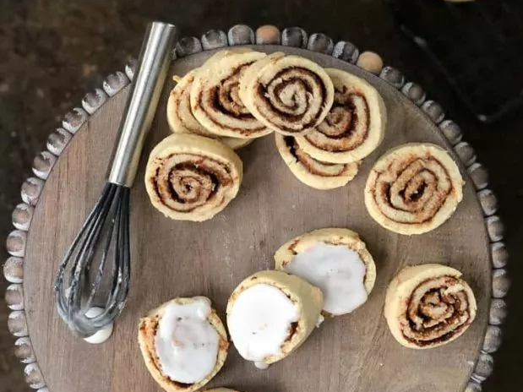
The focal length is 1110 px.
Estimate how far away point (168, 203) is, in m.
0.642
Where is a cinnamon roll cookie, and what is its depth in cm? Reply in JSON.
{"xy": [182, 344], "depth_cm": 64.4}
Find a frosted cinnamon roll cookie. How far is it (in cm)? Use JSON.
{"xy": [331, 267], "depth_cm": 64.8}
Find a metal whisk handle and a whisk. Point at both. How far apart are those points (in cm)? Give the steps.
Metal whisk handle: at (141, 102), depth ≈ 63.7 cm
Whisk: at (110, 215), depth ≈ 64.8 cm
Difference in the image plane ≈ 6.7 cm
Depth difference = 64.8 − 63.7 = 1.1 cm
Distance = √(difference in the image plane² + depth difference²) = √(6.7² + 1.1²) = 6.8 cm
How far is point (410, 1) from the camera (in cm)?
74.1
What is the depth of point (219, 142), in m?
0.643
